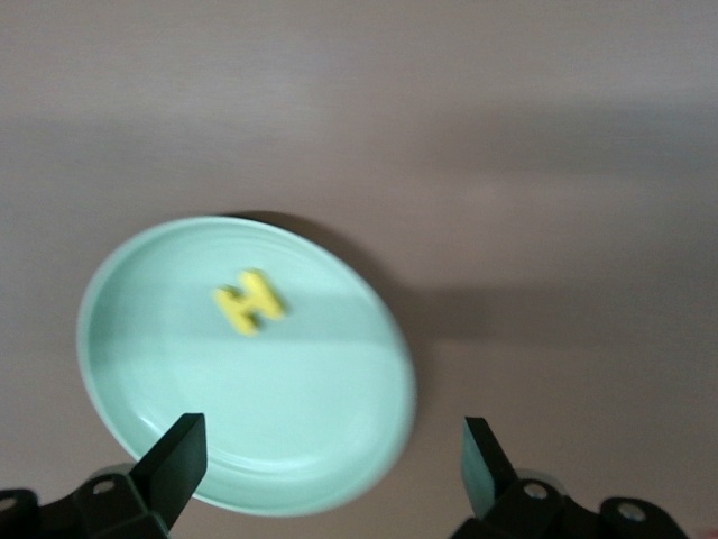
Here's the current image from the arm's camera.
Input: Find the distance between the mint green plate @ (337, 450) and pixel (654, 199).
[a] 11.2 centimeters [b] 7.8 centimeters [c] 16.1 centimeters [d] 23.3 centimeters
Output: d
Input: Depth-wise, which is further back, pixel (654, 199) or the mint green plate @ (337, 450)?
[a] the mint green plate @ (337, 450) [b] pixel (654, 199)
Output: a
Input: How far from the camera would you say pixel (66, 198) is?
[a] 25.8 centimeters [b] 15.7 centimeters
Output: a
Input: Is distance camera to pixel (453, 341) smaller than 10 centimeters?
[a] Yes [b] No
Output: b
